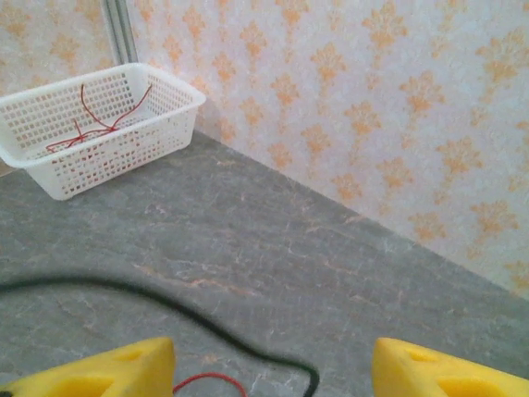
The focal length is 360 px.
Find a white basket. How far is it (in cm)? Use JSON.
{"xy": [18, 124], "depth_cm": 67.8}
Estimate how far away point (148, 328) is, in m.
0.44
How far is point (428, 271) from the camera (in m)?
0.53
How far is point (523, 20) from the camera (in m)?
0.35
